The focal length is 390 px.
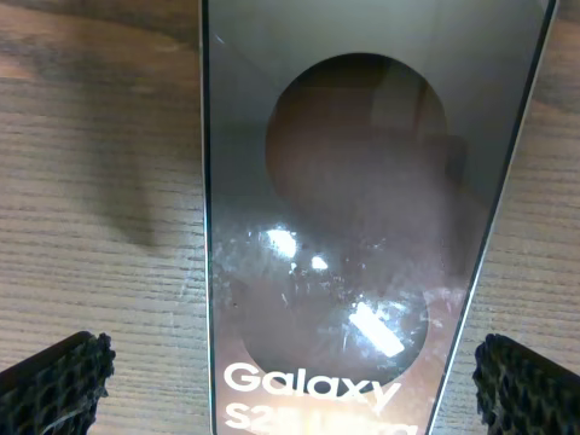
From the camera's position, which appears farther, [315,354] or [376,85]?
[315,354]

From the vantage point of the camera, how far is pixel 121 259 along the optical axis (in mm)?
123

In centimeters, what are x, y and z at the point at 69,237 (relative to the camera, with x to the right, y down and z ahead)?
(-6.8, 0.6, 12.1)

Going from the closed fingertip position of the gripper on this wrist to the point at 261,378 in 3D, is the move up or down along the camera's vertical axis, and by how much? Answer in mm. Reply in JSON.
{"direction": "down", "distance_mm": 19}

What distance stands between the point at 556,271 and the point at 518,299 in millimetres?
14

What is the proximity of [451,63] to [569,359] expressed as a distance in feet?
0.36

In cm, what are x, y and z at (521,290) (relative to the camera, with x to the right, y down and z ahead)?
(7.3, 2.3, 12.2)

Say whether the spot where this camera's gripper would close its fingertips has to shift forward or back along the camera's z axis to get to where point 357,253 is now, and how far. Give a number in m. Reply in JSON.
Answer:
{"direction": "forward", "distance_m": 0.018}

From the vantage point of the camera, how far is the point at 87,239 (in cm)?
12.1

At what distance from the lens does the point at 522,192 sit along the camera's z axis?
110mm

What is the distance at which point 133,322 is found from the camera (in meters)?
0.13

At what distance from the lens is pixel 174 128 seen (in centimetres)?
10.7

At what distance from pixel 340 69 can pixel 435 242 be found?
2.17 inches

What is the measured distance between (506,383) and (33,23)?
142 mm

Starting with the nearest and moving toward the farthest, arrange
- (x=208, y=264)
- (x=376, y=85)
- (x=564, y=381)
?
(x=564, y=381), (x=376, y=85), (x=208, y=264)

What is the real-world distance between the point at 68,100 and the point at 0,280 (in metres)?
0.07

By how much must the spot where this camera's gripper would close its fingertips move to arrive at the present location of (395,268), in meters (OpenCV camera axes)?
(0.031, -0.019, 0.020)

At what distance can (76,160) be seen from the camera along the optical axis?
11.1 cm

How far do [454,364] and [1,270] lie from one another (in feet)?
0.51

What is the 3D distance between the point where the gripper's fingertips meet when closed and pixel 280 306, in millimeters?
25

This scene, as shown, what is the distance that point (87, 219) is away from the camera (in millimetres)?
118

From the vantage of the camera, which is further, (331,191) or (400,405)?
(400,405)

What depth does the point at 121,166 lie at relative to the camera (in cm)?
11.1

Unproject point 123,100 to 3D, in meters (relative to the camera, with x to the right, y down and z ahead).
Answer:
(-0.044, -0.031, 0.104)

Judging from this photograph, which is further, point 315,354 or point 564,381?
point 315,354

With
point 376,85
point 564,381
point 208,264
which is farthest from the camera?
point 208,264

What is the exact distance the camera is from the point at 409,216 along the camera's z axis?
0.11 m
